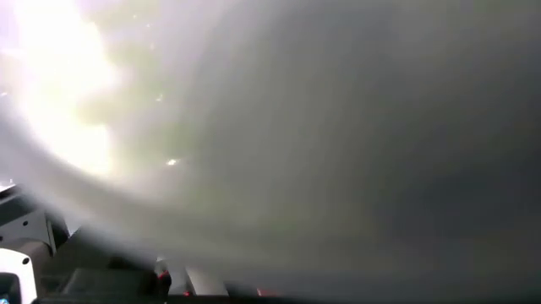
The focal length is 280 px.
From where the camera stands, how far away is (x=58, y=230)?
0.36 meters

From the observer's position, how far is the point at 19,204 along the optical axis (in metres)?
0.35

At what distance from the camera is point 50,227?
351mm

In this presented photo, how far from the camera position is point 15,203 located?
350 millimetres

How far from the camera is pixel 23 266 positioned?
312 millimetres
